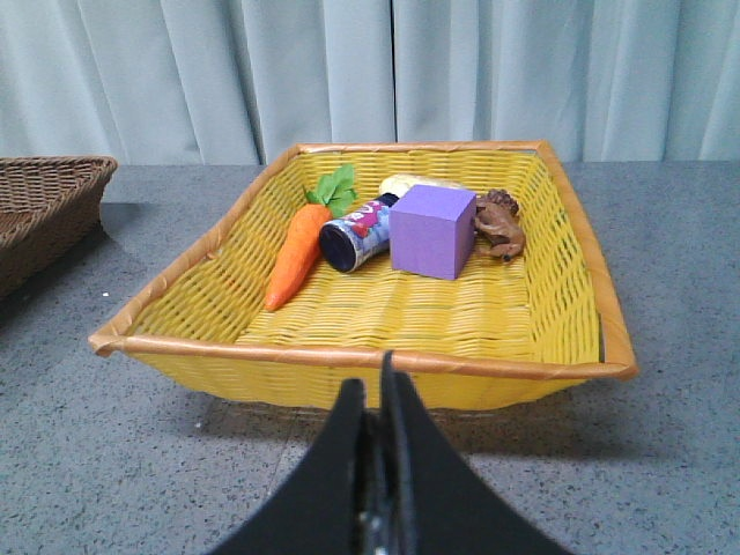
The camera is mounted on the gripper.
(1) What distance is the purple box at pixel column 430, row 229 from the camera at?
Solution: 0.472 meters
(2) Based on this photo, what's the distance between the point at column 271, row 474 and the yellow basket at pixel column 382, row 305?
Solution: 0.169 meters
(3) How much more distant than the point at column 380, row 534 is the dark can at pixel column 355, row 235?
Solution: 0.387 meters
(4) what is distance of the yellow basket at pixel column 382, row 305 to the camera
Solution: 0.459 meters
